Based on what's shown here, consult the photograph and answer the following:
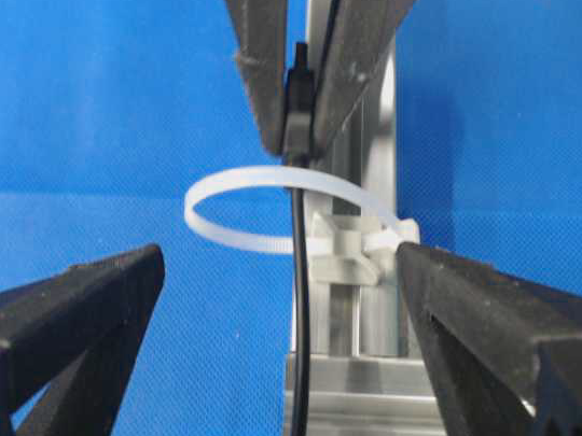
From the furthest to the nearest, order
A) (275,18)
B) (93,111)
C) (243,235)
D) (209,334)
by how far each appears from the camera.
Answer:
(93,111) > (209,334) > (243,235) > (275,18)

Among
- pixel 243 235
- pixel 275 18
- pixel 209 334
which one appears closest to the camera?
pixel 275 18

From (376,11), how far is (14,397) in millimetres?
106

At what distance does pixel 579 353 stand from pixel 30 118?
229mm

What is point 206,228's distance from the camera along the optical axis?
0.606ft

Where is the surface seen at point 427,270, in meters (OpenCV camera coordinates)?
(0.026, 0.010, 0.134)

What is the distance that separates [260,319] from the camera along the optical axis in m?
0.226

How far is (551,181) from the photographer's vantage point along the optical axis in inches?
9.48

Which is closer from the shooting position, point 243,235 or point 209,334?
point 243,235

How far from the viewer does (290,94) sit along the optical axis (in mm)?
178

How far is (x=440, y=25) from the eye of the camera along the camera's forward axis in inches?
10.60

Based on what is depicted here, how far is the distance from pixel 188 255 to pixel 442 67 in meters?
0.117

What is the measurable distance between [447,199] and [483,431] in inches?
5.26

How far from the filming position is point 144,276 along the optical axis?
139mm

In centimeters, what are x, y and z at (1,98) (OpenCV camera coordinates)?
(-11.0, -4.6, 26.7)

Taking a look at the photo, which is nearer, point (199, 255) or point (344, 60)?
point (344, 60)

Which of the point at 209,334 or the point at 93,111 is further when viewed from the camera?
the point at 93,111

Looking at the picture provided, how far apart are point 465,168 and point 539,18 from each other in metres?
0.072

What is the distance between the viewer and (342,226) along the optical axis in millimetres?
202

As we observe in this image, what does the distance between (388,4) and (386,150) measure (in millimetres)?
75

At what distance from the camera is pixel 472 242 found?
0.764 feet

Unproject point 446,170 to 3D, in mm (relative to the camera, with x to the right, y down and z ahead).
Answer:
(54, -17, 244)

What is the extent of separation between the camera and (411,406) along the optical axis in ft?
0.616
